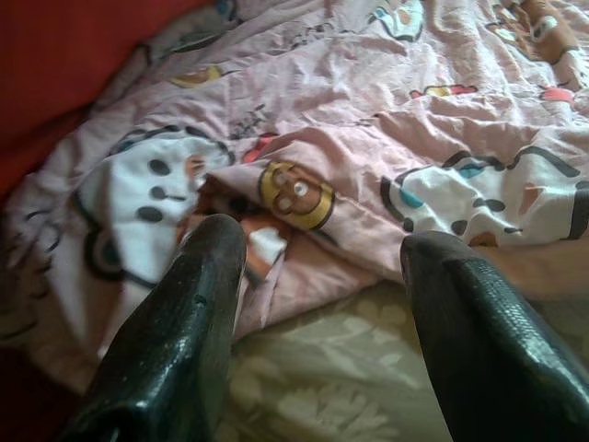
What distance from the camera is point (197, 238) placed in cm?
8.9

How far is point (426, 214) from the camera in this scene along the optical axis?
354mm

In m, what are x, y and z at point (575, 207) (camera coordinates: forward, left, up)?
(0.286, -0.216, 0.010)

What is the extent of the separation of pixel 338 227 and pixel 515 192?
0.171m

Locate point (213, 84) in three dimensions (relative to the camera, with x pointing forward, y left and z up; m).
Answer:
(0.446, 0.102, 0.164)

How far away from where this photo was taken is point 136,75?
1.724 feet

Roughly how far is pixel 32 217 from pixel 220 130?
0.705ft

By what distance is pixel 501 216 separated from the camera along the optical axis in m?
0.343

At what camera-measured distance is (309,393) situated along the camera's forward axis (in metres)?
0.317

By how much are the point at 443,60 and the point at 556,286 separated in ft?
1.433

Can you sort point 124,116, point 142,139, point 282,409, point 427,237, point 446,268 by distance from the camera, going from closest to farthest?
point 446,268 < point 427,237 < point 282,409 < point 142,139 < point 124,116

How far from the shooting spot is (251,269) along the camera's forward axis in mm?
305

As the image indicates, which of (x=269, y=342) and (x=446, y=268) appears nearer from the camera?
(x=446, y=268)

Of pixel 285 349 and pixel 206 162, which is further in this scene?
pixel 206 162

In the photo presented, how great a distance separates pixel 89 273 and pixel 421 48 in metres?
0.584

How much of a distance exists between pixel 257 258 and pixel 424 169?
0.214m

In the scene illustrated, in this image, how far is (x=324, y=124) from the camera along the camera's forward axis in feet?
1.537

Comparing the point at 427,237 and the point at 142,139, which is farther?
the point at 142,139

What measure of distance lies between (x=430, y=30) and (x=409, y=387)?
0.590 m

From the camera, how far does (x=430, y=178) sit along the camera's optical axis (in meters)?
0.394

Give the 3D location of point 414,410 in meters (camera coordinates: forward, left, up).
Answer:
(0.305, -0.097, -0.158)

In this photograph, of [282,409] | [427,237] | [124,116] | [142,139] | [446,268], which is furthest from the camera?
[124,116]

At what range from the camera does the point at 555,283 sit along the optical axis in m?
0.294
